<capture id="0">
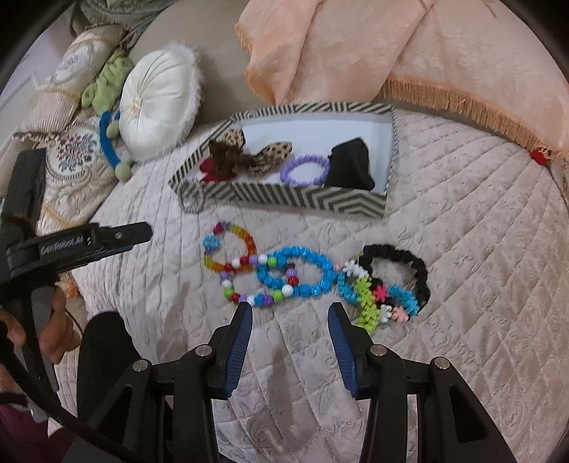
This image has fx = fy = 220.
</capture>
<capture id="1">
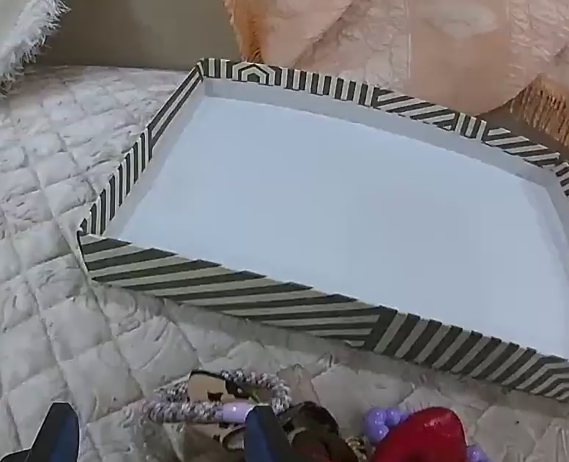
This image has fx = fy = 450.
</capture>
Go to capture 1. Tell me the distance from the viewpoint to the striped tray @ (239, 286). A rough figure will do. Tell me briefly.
Its depth is about 20 centimeters.
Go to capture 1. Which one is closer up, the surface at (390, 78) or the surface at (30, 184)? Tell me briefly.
I'd say the surface at (30, 184).
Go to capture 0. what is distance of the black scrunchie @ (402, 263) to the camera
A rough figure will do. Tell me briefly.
About 18 centimeters from the camera.
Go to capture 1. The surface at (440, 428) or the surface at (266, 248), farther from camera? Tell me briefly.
That's the surface at (266, 248).
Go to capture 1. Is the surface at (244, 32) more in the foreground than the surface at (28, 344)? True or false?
False.
